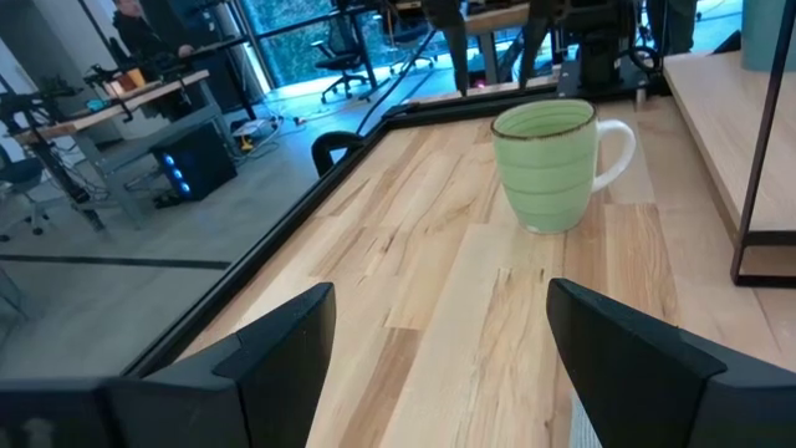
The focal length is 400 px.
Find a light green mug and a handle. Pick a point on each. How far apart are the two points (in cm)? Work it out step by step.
Light green mug: pixel (562, 168), depth ~ 32.2 cm
Handle: pixel (612, 172), depth ~ 37.6 cm
Offset in the image plane ~ 6.9 cm
Depth offset = 37.6 - 32.2 = 5.4 cm
Straight-line distance = sqrt(offset in the image plane**2 + depth offset**2) = sqrt(6.9**2 + 5.4**2) = 8.8 cm
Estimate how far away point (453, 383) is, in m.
0.27
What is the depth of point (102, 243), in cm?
299.5
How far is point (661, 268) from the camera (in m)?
0.30
